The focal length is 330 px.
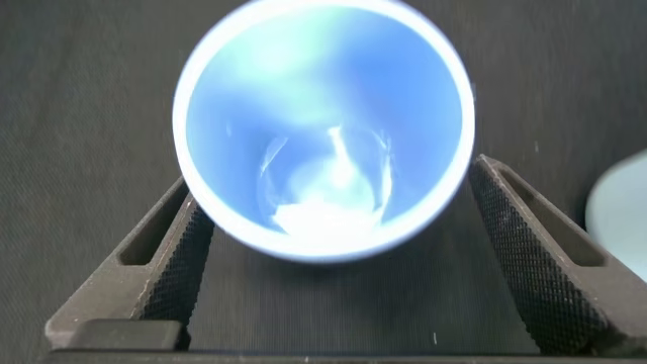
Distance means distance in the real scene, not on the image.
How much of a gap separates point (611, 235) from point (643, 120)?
84 mm

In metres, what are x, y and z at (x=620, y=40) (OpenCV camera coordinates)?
(0.192, -0.089, 0.205)

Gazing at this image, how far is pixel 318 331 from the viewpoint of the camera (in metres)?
0.164

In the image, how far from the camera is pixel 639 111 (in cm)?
18.8

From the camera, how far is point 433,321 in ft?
0.531

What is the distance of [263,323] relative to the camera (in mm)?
167

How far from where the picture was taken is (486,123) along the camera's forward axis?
19.2 centimetres

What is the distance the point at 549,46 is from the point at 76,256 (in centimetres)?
31.4

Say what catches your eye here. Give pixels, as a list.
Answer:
- blue cup (324, 120)

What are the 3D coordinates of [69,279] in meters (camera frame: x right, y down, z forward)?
(-0.137, 0.055, 0.179)

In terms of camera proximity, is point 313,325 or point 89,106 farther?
point 89,106

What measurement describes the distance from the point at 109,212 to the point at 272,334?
11.9cm

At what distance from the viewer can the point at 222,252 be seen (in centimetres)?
18.0

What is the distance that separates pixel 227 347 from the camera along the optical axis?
0.163 m

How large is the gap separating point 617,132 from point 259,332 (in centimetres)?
22.7

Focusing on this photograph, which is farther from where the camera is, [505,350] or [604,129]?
[604,129]

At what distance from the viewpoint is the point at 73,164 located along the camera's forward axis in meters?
0.205

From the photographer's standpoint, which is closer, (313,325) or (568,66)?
(313,325)
